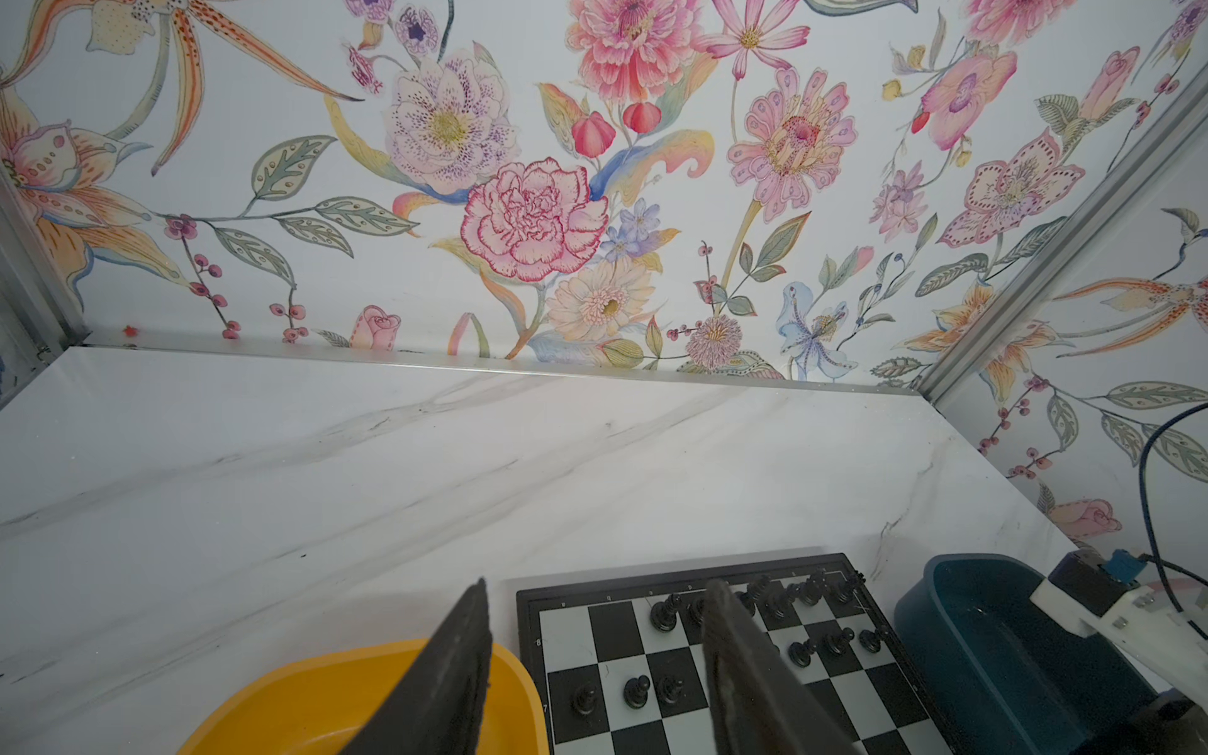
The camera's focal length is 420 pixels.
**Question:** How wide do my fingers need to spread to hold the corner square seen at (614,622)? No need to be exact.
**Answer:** 0.03 meters

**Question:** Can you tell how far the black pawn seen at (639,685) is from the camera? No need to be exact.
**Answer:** 0.27 meters

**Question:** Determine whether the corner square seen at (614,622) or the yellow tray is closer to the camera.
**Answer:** the yellow tray

